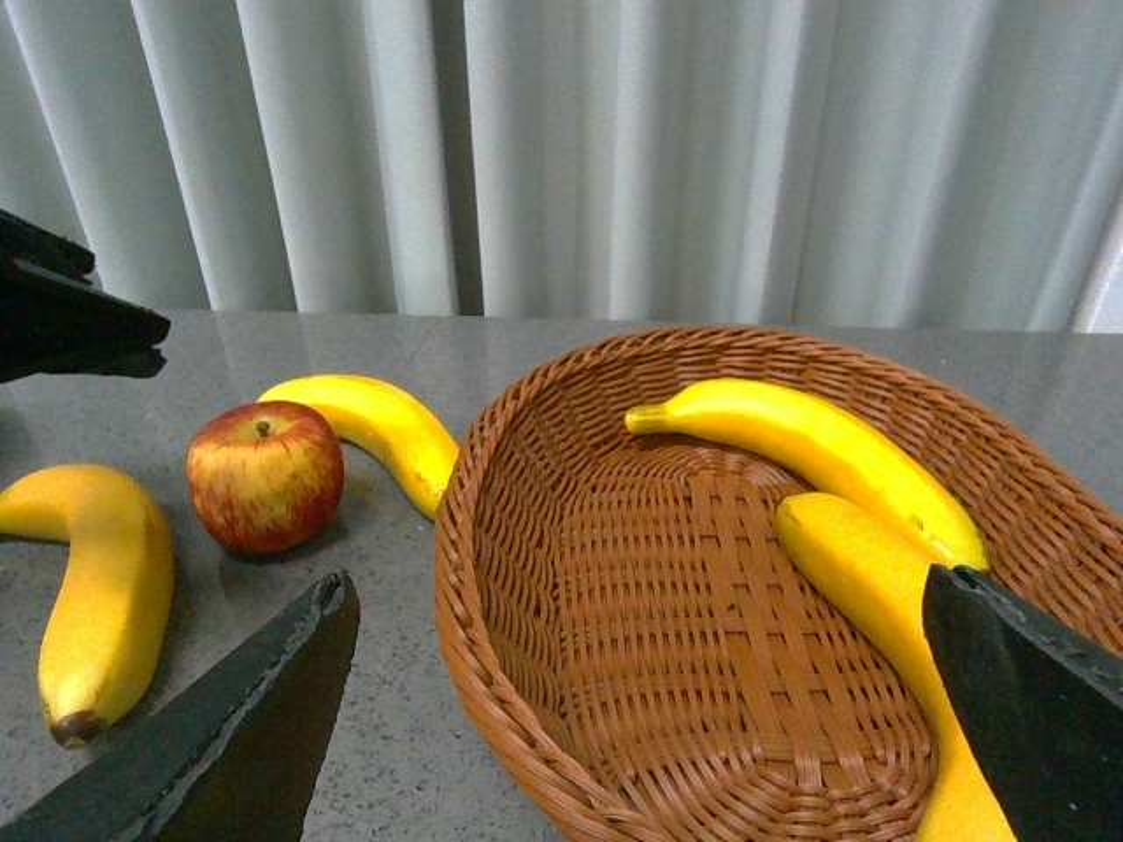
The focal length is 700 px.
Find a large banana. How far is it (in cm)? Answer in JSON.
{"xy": [769, 420], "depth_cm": 37.8}
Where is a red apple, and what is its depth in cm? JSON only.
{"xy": [264, 460], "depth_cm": 32.4}
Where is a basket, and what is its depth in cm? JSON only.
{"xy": [644, 658], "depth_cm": 27.7}
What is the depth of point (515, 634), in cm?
26.4
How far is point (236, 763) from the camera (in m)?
0.068
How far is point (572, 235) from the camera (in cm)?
63.4
